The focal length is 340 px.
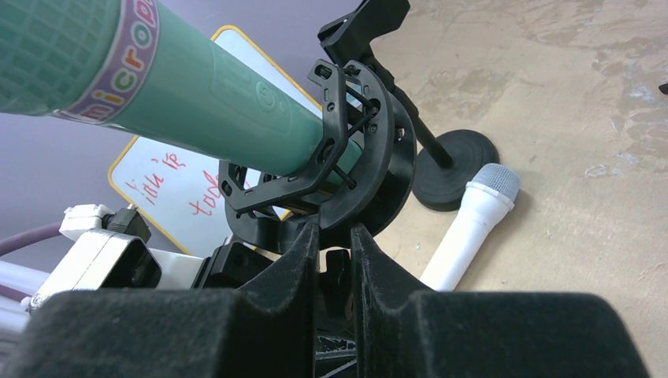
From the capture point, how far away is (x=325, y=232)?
14.9 centimetres

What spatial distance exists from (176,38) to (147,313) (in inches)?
3.88

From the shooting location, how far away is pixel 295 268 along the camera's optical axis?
93 millimetres

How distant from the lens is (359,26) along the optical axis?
27.4cm

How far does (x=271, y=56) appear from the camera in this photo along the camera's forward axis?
69.2cm

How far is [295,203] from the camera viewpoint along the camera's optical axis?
158 millimetres

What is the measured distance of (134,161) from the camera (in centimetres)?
57.4

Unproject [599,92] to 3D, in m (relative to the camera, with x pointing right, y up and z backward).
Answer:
(0.267, 0.105, -0.348)

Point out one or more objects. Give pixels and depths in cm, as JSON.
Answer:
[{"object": "cradle", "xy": [378, 150], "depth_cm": 14.2}]

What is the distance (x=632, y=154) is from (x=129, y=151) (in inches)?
26.49

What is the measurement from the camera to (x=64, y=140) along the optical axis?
55.6cm

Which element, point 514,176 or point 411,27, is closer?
point 514,176

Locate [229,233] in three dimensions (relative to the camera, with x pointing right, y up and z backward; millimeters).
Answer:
(-189, -66, -584)

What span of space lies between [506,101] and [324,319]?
36.9cm

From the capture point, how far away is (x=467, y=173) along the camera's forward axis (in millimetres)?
385

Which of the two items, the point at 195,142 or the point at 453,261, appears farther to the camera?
the point at 453,261

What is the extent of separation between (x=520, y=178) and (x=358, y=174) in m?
0.256

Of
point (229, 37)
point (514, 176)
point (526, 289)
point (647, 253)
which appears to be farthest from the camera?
point (229, 37)
